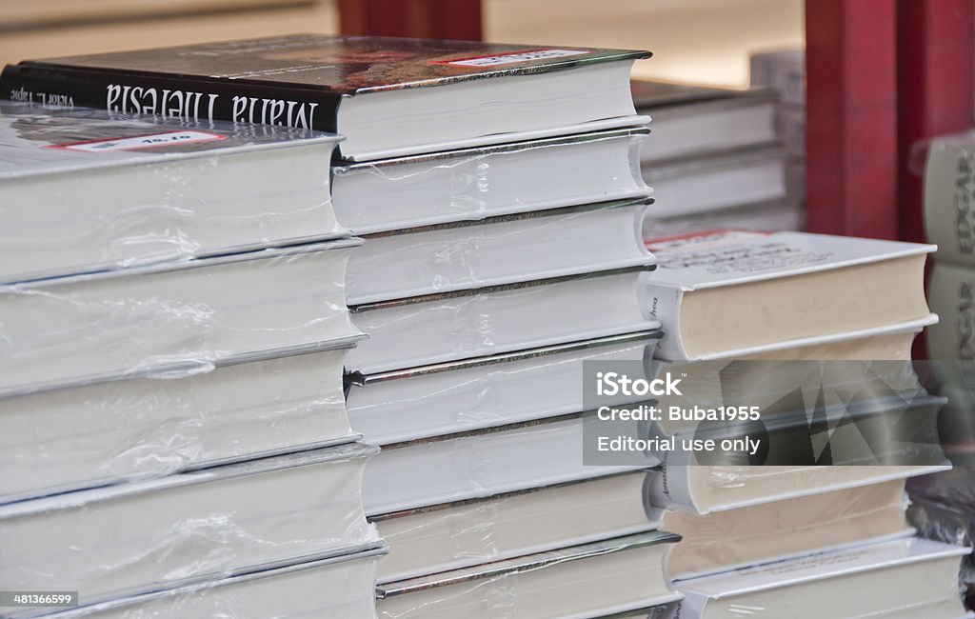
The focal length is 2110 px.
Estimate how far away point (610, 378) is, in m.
0.962
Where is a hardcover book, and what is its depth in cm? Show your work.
Position in the image: (489, 180)
Edges: (334, 201), (639, 157)
Apparent size = sqrt((639 - 334)^2 + (201 - 157)^2) = 308 px
True size: about 13.5 cm
Depth = focal length * true size / apparent size = 2110 * 13.5 / 308 = 92.5 cm
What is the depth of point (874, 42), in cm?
121.1
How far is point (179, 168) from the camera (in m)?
0.846
